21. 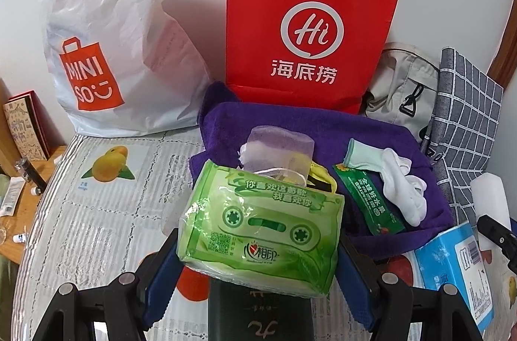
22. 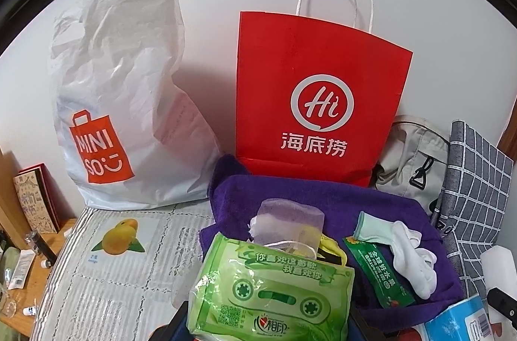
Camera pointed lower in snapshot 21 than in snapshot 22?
yes

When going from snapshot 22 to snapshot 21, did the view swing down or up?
down

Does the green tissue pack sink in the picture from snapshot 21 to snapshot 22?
yes

